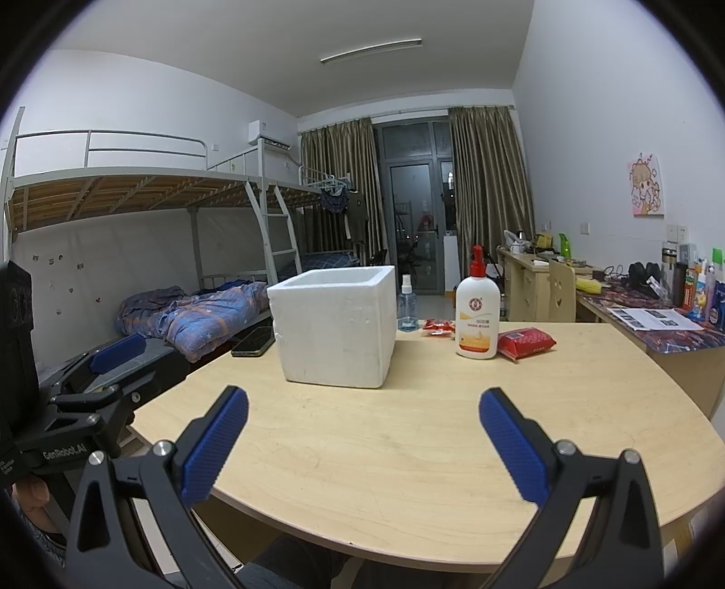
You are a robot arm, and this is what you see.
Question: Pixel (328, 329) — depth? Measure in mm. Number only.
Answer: 392

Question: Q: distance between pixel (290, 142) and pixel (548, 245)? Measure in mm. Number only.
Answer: 3799

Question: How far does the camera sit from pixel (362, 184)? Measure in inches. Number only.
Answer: 144.3

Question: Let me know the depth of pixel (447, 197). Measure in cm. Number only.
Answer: 352.3

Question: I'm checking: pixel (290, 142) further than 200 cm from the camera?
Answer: yes

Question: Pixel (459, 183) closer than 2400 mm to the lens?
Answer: no

